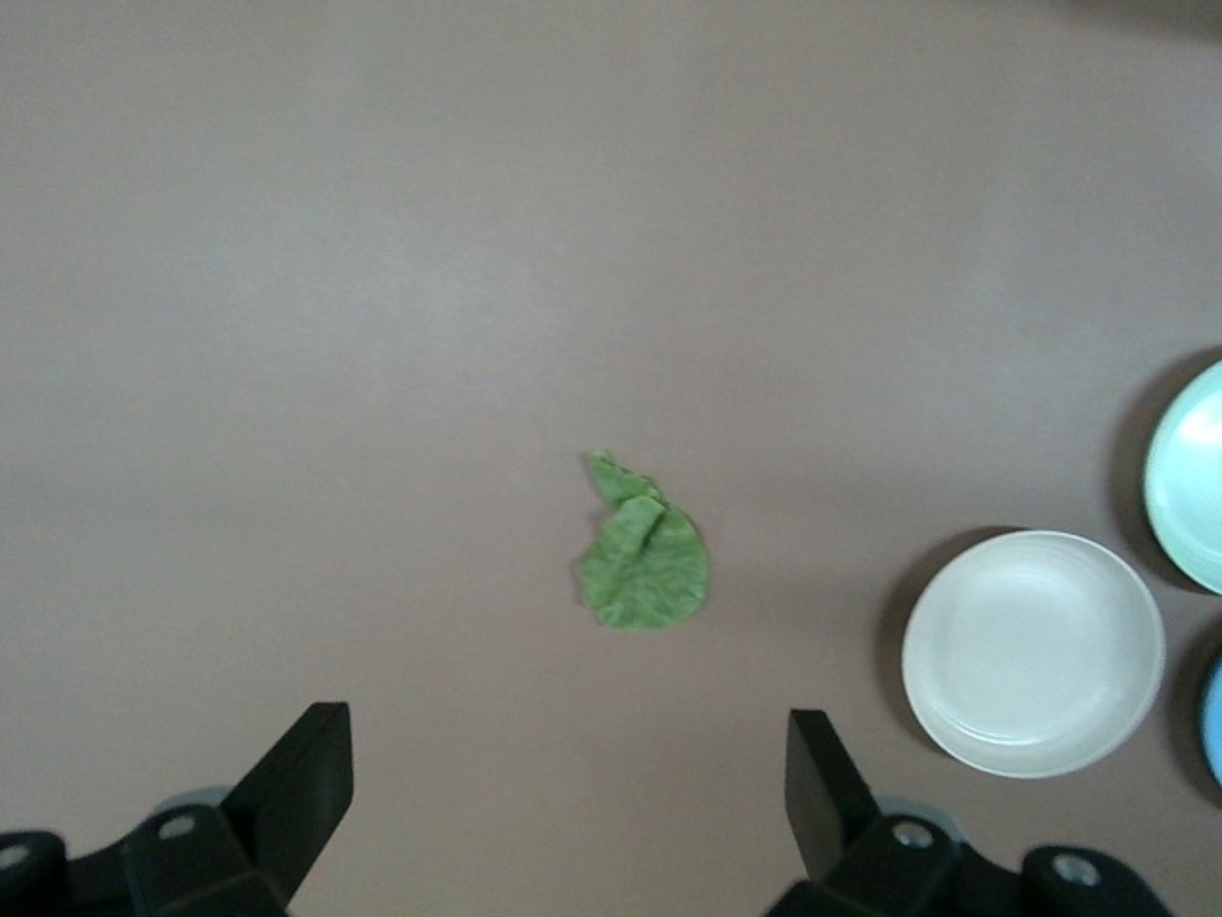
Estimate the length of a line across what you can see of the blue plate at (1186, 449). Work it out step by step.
Physical size ≈ 13.8 cm
Opposite edges: (1183, 390), (1183, 572)
Size in the image = 572 - 390 = 182 px
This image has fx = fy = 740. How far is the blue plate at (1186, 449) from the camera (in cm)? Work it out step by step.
Distance from the camera = focal length · physical size / size in the image = 740 · 13.8 / 182 = 56.1 cm
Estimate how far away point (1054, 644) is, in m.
0.587
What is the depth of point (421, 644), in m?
0.611
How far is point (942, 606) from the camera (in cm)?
58.1
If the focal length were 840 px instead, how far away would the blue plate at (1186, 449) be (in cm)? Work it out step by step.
Distance from the camera = focal length · physical size / size in the image = 840 · 13.8 / 182 = 63.7 cm
